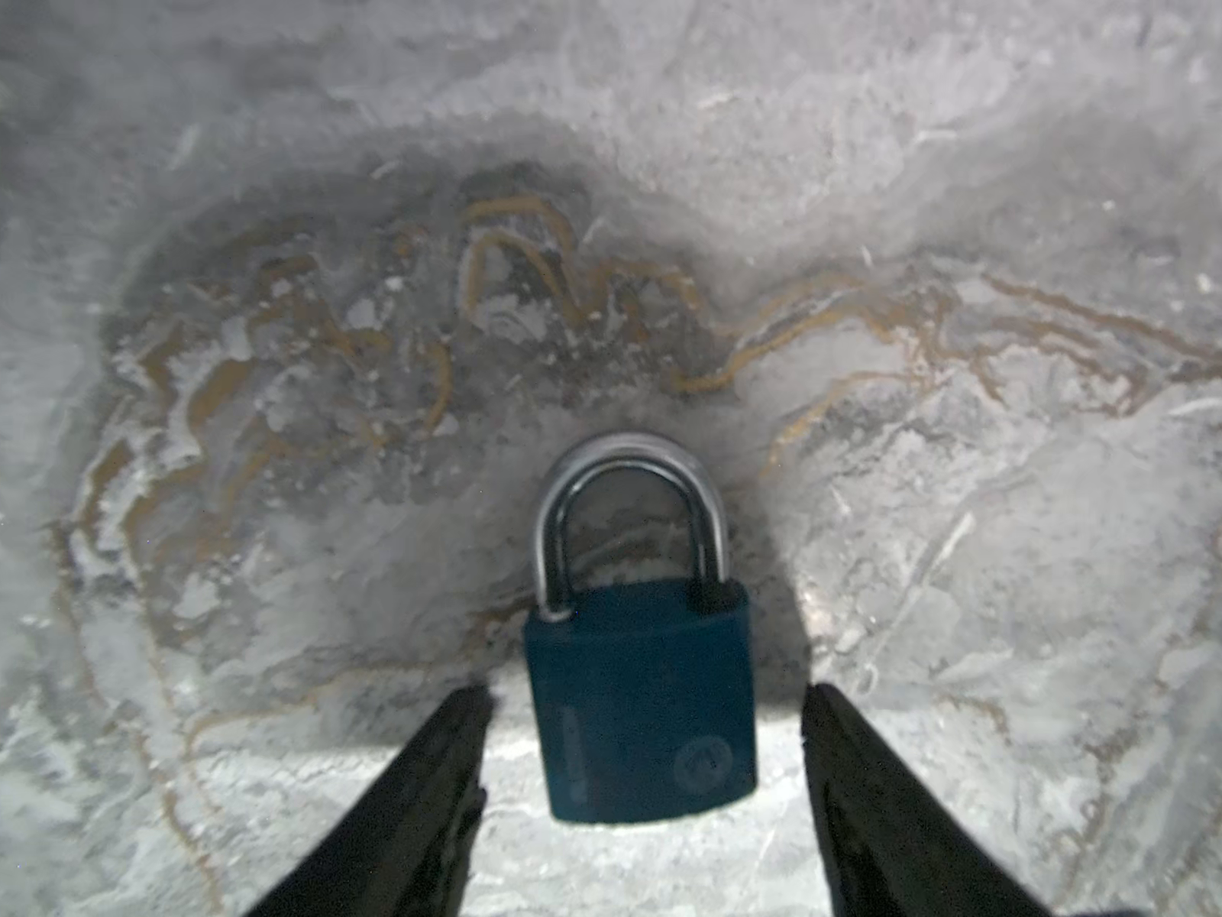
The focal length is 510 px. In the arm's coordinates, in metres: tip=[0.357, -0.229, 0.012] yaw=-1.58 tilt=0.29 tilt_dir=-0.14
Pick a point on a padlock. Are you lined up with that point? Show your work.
Padlock: pixel (638, 651)
Where the gripper would land: (644, 725)
Error right in the image: about -0.001 m
Error up in the image: about 0.021 m
Image right, in the arm's axes = (cos(yaw), sin(yaw)) = (cos(-1.58), sin(-1.58)) = (-0.009, -1.000)
Image up, in the arm's axes = (-sin(yaw), cos(yaw)) = (1.000, -0.009)
Move = error right * image right + error up * image up = -0.001 * (-0.009, -1.000) + 0.021 * (1.000, -0.009) = (0.021, 0.001) m
Goal = tip + move = (0.357, -0.229) + (0.021, 0.001) = (0.378, -0.228) m
Distance to move = sqrt(0.021^2 + 0.001^2) = 0.021 m
Lined up (within 0.02 m)? 0.021 >= 0.02, so no
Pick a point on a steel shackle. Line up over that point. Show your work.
Steel shackle: pixel (638, 450)
Where the gripper would land: (644, 725)
Error right in the image: about -0.001 m
Error up in the image: about 0.049 m
Image right, in the arm's axes = (cos(yaw), sin(yaw)) = (cos(-1.58), sin(-1.58)) = (-0.009, -1.000)
Image up, in the arm's axes = (-sin(yaw), cos(yaw)) = (1.000, -0.009)
Move = error right * image right + error up * image up = -0.001 * (-0.009, -1.000) + 0.049 * (1.000, -0.009) = (0.049, 0.001) m
Goal = tip + move = (0.357, -0.229) + (0.049, 0.001) = (0.406, -0.228) m
Distance to move = sqrt(0.049^2 + 0.001^2) = 0.049 m
Lined up before the move (within 0.02 m)? 0.049 >= 0.02, so no
